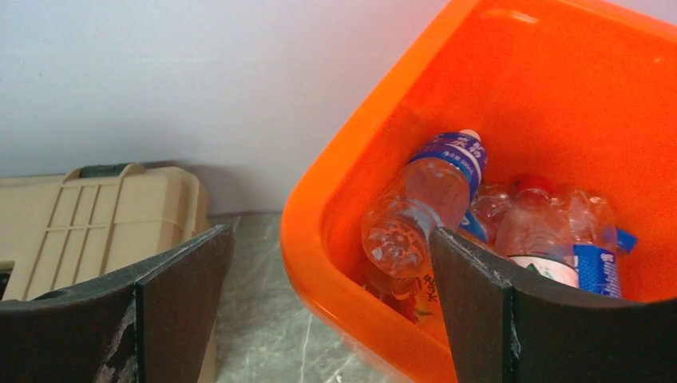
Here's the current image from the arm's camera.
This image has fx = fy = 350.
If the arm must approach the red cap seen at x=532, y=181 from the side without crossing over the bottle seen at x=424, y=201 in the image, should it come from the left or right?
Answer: right
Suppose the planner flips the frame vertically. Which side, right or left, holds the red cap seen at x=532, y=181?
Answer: right
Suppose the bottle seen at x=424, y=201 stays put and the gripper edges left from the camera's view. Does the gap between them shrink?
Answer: no
